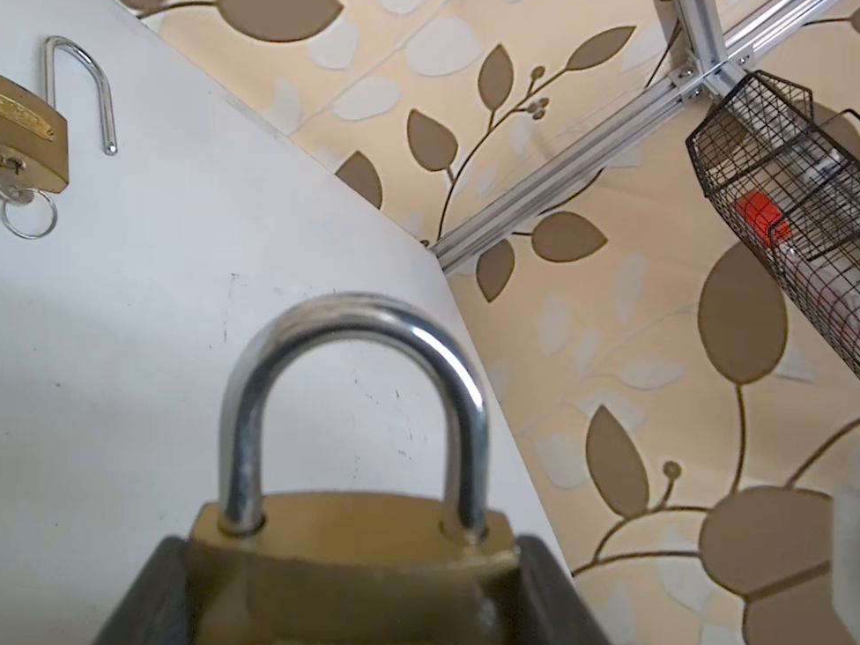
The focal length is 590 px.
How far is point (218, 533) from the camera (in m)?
0.080
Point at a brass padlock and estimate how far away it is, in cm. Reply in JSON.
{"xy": [351, 592], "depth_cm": 7.5}
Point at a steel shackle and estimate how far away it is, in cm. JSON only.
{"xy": [345, 316], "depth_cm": 7.7}
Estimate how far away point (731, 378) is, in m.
0.610
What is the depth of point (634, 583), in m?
0.594
